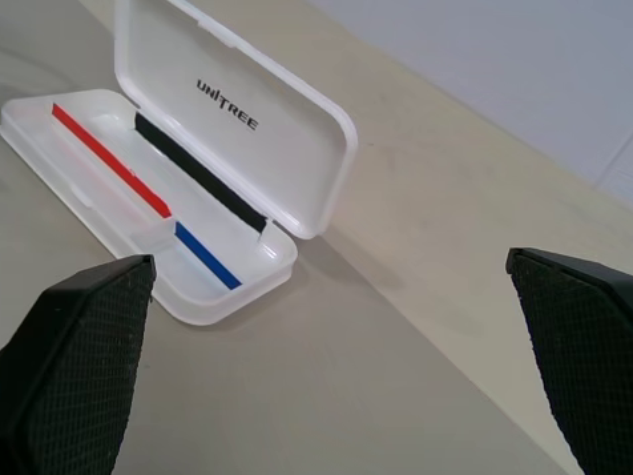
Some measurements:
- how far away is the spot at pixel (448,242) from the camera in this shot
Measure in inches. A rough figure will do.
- 15 inches
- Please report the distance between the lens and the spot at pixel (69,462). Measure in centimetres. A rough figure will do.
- 6 centimetres
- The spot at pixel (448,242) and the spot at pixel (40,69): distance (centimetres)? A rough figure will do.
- 34 centimetres
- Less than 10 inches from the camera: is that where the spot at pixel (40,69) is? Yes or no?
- No
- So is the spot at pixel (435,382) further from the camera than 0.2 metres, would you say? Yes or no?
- Yes
